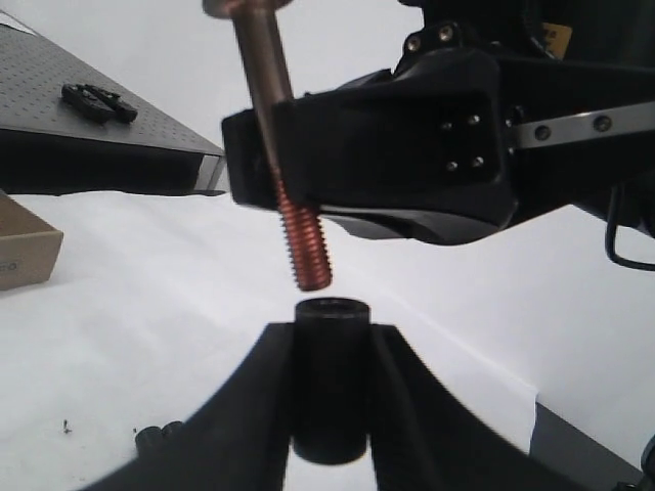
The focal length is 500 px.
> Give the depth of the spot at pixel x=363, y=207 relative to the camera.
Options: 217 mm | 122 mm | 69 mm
122 mm
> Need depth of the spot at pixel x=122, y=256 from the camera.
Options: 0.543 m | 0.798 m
0.543 m
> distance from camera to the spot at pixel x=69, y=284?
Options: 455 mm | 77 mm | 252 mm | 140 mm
455 mm
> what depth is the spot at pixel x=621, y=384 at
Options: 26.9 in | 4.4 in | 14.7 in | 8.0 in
26.9 in
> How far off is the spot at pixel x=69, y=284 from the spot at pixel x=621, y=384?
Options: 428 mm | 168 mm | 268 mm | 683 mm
683 mm
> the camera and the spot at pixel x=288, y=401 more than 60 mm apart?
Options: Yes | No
Yes
